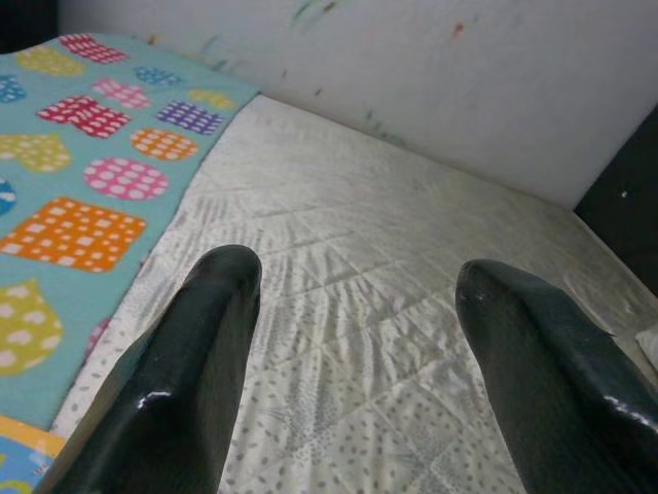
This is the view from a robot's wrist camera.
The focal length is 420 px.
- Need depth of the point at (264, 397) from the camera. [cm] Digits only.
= 46.5
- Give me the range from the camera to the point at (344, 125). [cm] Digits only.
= 136.0
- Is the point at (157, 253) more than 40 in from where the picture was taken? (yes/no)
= No
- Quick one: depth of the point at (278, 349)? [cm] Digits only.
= 52.4
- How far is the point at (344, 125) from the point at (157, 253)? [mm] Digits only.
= 920
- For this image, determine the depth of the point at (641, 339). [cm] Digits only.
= 90.0
